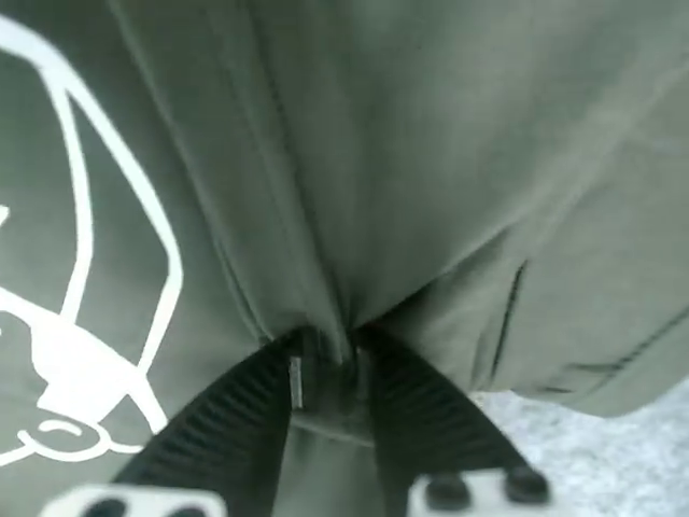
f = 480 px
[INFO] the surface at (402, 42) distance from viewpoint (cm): 9
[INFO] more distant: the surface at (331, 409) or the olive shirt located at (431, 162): surface at (331, 409)
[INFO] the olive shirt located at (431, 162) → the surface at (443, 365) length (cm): 5
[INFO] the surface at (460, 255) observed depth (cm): 11
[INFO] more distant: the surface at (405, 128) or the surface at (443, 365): surface at (443, 365)
